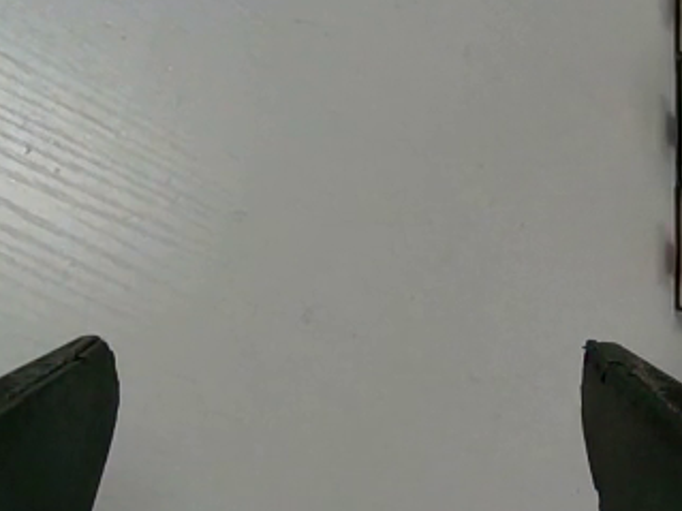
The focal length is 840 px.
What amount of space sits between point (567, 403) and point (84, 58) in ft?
0.97

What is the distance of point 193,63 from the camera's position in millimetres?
306

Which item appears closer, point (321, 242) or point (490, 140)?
point (321, 242)

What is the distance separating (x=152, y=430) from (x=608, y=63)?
0.32 meters

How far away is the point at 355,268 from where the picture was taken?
352mm

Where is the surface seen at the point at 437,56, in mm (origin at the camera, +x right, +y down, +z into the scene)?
(44, -91, 383)

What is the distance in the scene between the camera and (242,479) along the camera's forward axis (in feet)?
1.04

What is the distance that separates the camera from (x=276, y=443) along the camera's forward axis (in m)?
0.33

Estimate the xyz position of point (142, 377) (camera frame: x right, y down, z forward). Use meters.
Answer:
(-0.069, 0.042, 0.293)

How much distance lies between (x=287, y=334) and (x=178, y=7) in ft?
0.42

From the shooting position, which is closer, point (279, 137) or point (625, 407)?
point (625, 407)

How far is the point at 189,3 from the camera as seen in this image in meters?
0.31

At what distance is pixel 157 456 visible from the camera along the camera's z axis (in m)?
0.30

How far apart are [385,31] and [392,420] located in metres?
0.17

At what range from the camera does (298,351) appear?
33.4 cm

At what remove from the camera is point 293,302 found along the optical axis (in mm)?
332

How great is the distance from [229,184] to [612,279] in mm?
249

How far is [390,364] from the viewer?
0.36 meters

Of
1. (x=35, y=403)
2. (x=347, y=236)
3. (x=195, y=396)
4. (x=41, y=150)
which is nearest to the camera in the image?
(x=35, y=403)

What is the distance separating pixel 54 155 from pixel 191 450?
0.11 metres

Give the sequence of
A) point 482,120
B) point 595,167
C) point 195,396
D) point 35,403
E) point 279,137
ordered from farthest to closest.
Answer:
point 595,167 > point 482,120 > point 279,137 > point 195,396 > point 35,403

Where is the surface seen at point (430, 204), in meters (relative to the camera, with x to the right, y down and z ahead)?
(0.041, -0.023, 0.379)
